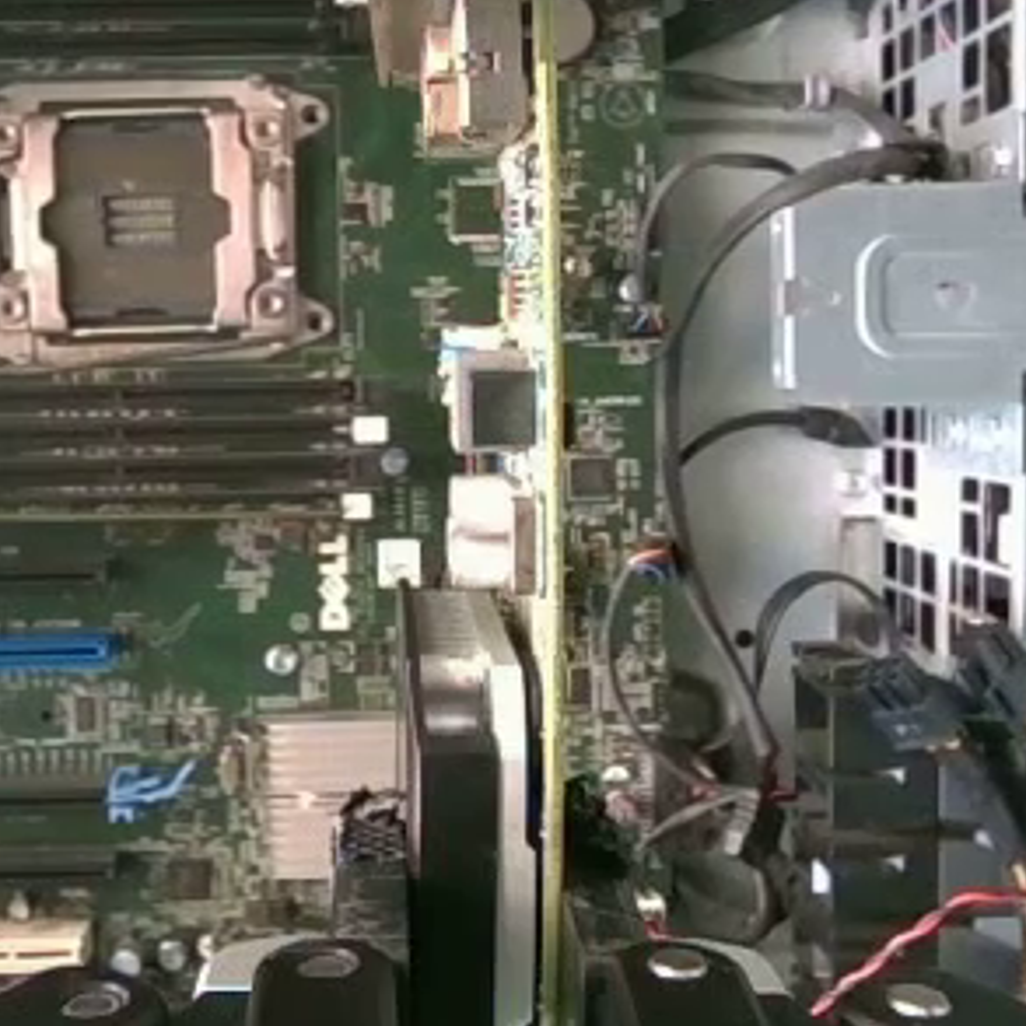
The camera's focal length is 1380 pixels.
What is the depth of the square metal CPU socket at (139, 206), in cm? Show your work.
Real size ~ 7.5 cm
Opposite edges: (137, 81), (142, 361)
Size in pixels = sqrt((142 - 137)**2 + (361 - 81)**2) = 280 px
Distance from the camera = focal length * real size / size in pixels = 1380 * 7.5 / 280 = 37.0 cm
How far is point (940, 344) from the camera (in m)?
0.303
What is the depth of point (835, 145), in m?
0.392
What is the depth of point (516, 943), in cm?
13.2
